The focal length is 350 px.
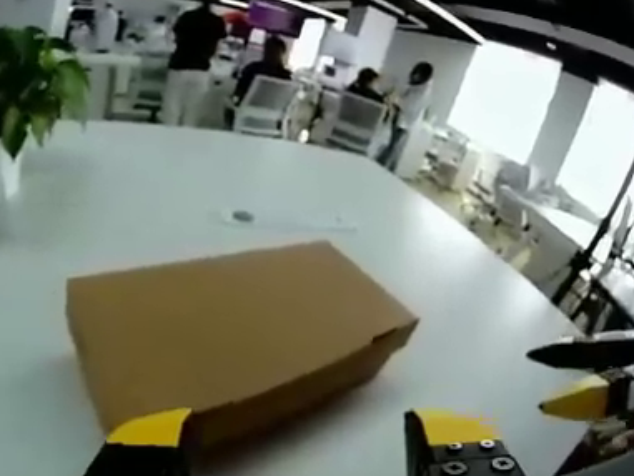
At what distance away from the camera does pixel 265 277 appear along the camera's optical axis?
12.91 inches

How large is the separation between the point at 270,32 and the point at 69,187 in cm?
313.9

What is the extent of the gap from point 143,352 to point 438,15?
662.3 centimetres

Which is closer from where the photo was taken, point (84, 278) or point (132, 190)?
point (84, 278)

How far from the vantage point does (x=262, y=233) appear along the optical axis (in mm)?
583

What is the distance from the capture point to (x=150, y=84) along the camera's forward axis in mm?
2619

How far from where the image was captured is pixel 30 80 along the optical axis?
35.3 centimetres

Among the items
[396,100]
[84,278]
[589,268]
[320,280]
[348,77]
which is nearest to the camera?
[84,278]

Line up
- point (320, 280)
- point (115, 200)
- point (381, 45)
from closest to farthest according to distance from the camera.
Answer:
point (320, 280)
point (115, 200)
point (381, 45)

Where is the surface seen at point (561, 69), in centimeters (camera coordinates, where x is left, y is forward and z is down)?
(-363.6, 386.6, -256.8)

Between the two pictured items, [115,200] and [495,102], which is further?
[495,102]

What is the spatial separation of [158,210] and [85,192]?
15.1cm

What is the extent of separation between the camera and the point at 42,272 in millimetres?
338

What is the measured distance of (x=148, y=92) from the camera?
8.721 ft

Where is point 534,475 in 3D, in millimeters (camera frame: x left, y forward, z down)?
(-267, 290, 277)

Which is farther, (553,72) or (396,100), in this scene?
(553,72)

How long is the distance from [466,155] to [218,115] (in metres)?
3.387

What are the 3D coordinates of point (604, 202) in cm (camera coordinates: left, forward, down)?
(-379.2, 348.5, -54.3)

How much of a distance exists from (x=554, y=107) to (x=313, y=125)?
3597 mm

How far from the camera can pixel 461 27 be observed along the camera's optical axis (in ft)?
15.433

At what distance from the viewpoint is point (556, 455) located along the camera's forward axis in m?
0.322

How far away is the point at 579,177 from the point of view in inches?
149.62

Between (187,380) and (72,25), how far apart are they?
20.209 ft
